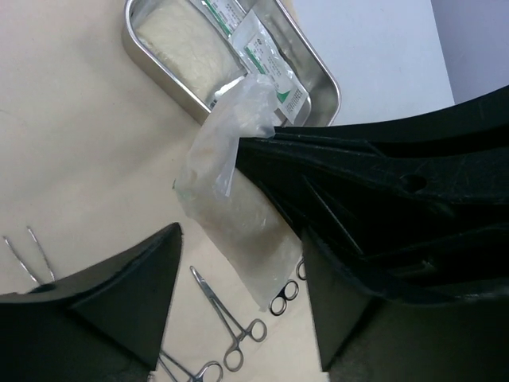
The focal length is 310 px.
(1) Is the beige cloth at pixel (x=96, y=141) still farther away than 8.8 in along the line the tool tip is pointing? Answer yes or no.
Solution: no
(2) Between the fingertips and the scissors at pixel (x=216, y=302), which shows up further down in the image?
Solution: the scissors at pixel (x=216, y=302)
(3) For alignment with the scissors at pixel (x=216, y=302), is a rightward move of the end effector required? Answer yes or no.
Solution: no
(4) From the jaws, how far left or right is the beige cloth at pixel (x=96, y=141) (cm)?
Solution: 13.4 cm to the left
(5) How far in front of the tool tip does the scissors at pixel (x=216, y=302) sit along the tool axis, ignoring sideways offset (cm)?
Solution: 4.5 cm
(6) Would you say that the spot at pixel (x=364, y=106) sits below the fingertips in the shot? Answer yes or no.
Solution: no
